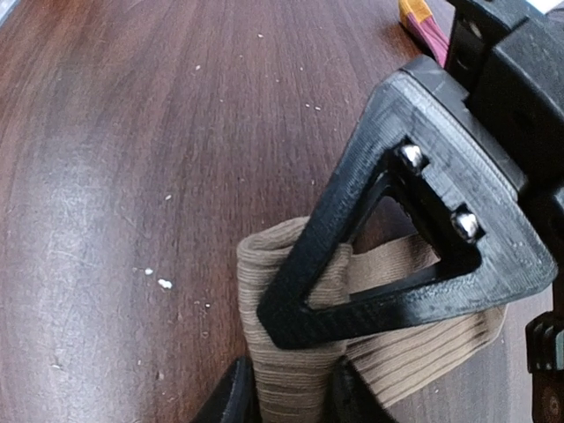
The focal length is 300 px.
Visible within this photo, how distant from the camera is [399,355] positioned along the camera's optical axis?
0.12 metres

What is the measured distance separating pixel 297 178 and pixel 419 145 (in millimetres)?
71

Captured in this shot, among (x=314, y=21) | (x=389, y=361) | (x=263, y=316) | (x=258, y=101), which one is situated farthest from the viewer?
(x=314, y=21)

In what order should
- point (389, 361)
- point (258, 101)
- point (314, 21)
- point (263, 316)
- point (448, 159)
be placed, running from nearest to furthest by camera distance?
1. point (448, 159)
2. point (263, 316)
3. point (389, 361)
4. point (258, 101)
5. point (314, 21)

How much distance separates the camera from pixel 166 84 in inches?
4.83

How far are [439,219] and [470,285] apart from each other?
22 mm

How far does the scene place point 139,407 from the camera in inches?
3.04

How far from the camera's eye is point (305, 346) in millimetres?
80

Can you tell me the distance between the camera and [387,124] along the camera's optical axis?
68 millimetres

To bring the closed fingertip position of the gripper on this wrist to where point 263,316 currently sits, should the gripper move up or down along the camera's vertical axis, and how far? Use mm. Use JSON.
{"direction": "up", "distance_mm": 22}

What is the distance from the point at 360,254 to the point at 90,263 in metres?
0.11

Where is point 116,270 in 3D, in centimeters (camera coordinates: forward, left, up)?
(9.1, 5.9, -2.1)

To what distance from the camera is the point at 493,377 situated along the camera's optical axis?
0.439 ft

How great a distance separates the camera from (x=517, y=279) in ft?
0.16

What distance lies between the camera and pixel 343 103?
0.517ft

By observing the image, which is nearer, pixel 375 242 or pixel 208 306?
pixel 208 306

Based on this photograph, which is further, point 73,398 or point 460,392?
point 460,392

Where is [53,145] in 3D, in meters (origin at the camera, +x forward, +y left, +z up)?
(0.095, 0.095, 0.026)

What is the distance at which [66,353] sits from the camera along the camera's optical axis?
0.244 ft

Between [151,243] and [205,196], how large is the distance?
28 millimetres

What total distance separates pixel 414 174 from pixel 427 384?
0.11m

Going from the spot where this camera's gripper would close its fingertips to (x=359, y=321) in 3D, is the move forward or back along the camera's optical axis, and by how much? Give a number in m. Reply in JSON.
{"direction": "back", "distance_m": 0.021}

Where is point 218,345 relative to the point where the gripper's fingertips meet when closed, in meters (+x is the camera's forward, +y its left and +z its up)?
(0.003, 0.025, 0.007)

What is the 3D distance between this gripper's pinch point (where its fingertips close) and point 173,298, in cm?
4.7

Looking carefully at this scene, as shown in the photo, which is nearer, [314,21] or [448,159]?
[448,159]

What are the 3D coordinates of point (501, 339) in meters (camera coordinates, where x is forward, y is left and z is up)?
(0.146, -0.139, -0.084)

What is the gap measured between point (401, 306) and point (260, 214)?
6.8 cm
